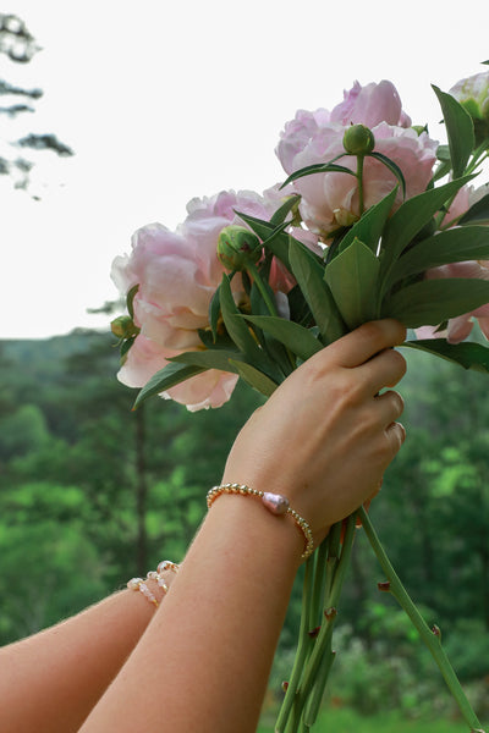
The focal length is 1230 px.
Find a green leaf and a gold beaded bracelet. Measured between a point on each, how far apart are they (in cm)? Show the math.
Green leaf: pixel (412, 222), depth ≈ 69.5 cm
Gold beaded bracelet: pixel (270, 505), depth ≈ 67.1 cm
Gap in the image plane ≈ 17.7 cm
Depth gap = 69.5 − 67.1 = 2.4 cm
Straight-line distance = √(gap in the image plane² + depth gap²) = √(17.7² + 2.4²) = 17.9 cm
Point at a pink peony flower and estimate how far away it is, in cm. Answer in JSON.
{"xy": [186, 293], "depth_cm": 74.8}
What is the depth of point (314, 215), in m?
0.726
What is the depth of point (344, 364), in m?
0.710
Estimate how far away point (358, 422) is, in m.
0.708
